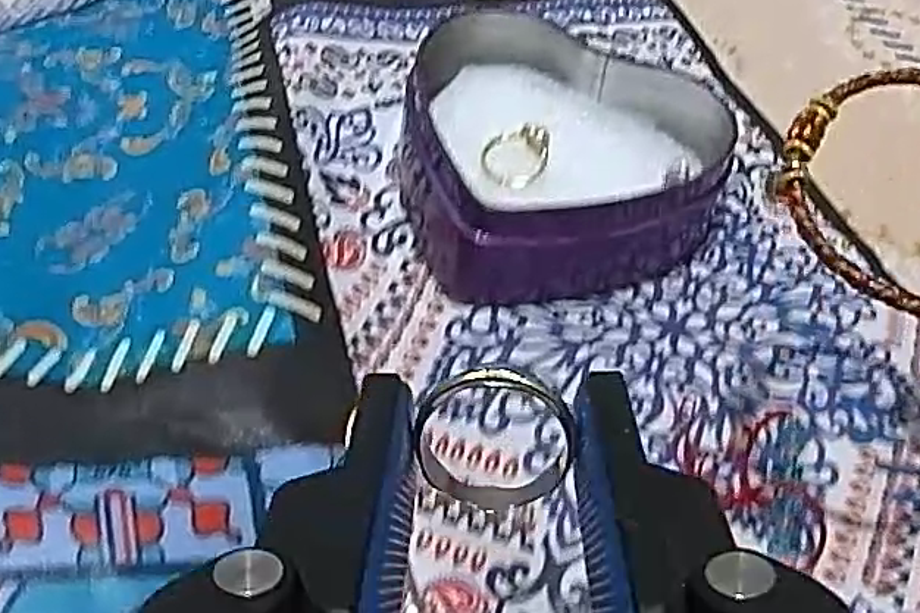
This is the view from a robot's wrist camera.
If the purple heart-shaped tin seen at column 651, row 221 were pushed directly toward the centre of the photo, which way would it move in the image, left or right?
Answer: Left.
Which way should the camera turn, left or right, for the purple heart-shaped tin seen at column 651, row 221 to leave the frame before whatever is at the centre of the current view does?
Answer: Left.
